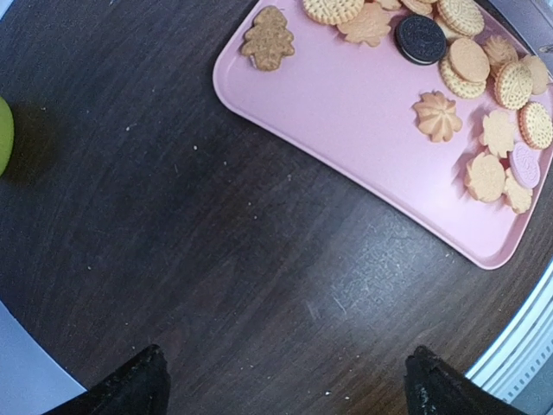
Estimate the camera's range to point (481, 376).
Looking through the camera, point (481, 376) is about 24.7 centimetres away.
What distance is point (194, 12) from the camera at?
Judging by eye, point (194, 12) is 19.8 centimetres from the camera.
What's the camera's distance to point (411, 172)?
Point (411, 172) appears at a camera distance of 21.5 centimetres.
